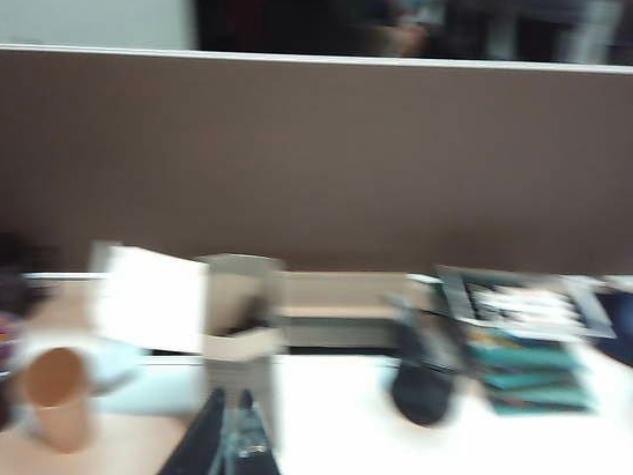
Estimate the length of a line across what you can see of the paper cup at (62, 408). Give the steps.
Actual span ≈ 10.6 cm
Edge pixels: (46, 353), (75, 449)
Span in the image = √((75 - 46)² + (449 - 353)²) = 100 px
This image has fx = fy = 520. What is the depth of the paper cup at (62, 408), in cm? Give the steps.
Depth = focal length · actual span / span in the image = 520 · 10.6 / 100 = 55.1 cm
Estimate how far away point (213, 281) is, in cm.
53.2
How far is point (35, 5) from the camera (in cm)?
159.7
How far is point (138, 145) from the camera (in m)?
0.634
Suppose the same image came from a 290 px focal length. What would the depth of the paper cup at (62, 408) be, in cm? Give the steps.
Depth = focal length · actual span / span in the image = 290 · 10.6 / 100 = 30.7 cm
